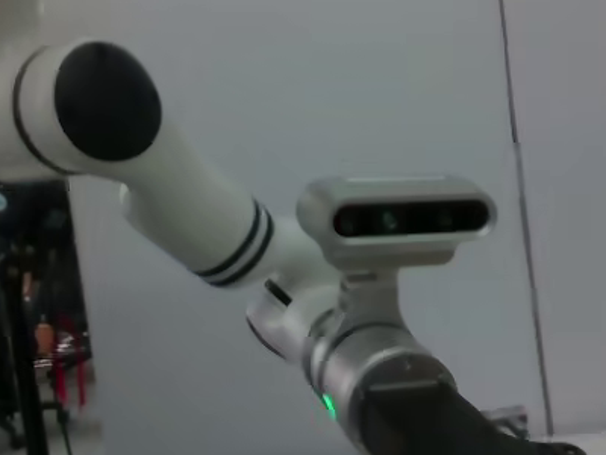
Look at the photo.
The real-world distance between the point at (443,278) and the point at (479,117) is approximately 143mm.
A string stretched from the point at (520,158) to the point at (347,129) would measure 151mm.
The distance between the camera and the point at (502,197) comes out to 793mm.
The real-world distance between the point at (224,446) and the point at (502,197) is approximately 331mm.
The z-distance from the camera to the point at (443,278) is 801mm.
In this image, the depth of the point at (347,129) is roughly 797mm.
The image puts the point at (556,153) at a depth of 788mm.
